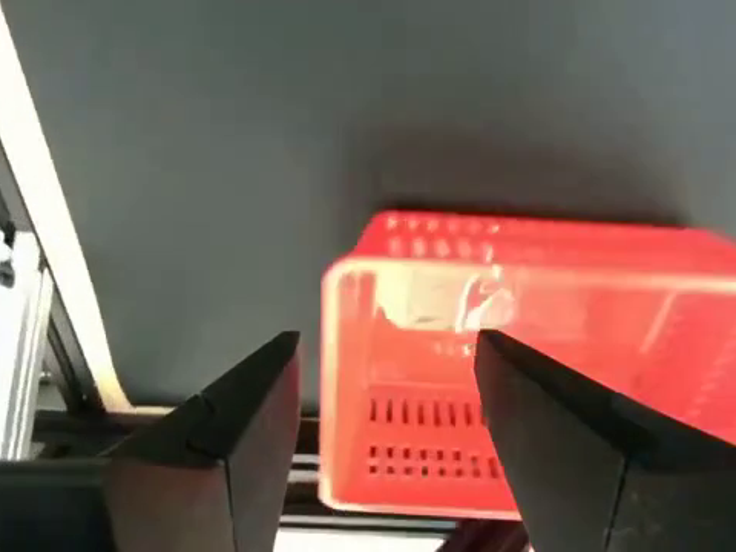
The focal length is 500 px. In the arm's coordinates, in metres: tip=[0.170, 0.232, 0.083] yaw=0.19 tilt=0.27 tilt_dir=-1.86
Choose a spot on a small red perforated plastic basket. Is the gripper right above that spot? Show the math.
Small red perforated plastic basket: at (666, 321)
Going straight down, the gripper lands at: (413, 217)
Error right in the image ≈ 0.103 m
Error up in the image ≈ -0.049 m
Image right, in the arm's axes = (cos(yaw), sin(yaw)) = (cos(0.19), sin(0.19)) = (0.982, 0.189)
Image up, in the arm's axes = (-sin(yaw), cos(yaw)) = (-0.189, 0.982)
Move = error right × image right + error up × image up = 0.103 × (0.982, 0.189) + (-0.049) × (-0.189, 0.982) = (0.110, -0.029) m
Target = tip + move = (0.170, 0.232) + (0.110, -0.029) = (0.280, 0.203) m
Length of the move = √(0.110² + (-0.029)²) = 0.114 m
Lined up (within 0.02 m)? 0.114 ≥ 0.02, so no
